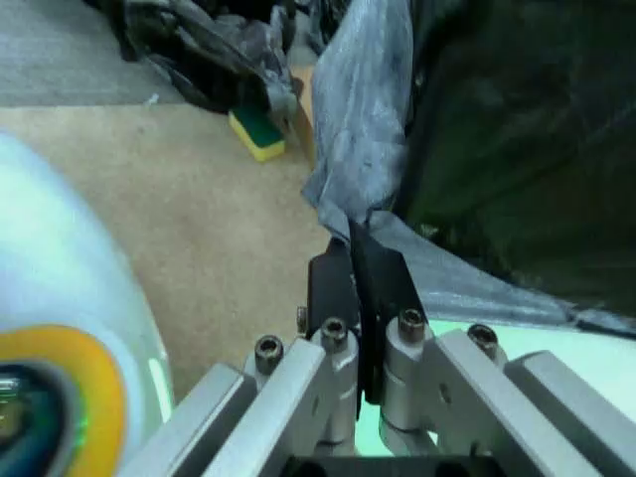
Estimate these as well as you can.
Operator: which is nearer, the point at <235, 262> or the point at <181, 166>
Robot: point at <235, 262>
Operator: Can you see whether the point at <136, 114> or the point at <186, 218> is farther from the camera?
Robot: point at <136, 114>
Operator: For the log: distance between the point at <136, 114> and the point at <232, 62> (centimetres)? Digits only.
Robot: 20.6
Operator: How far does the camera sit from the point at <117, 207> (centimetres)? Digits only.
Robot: 49.5
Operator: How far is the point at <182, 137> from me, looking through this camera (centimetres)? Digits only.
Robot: 60.8
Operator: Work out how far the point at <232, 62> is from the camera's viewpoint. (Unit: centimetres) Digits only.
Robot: 56.8
